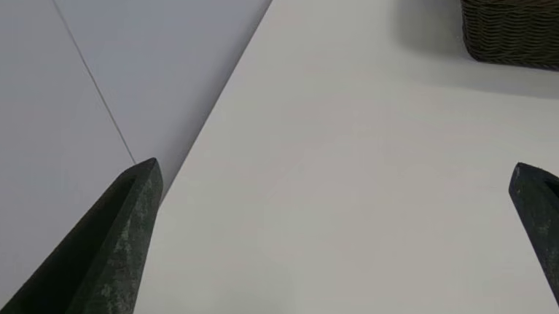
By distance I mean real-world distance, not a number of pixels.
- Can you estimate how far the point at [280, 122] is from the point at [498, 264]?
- 24cm
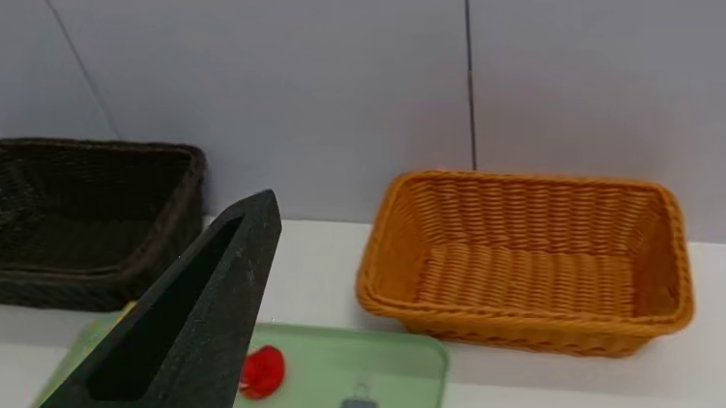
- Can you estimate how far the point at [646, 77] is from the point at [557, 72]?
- 8cm
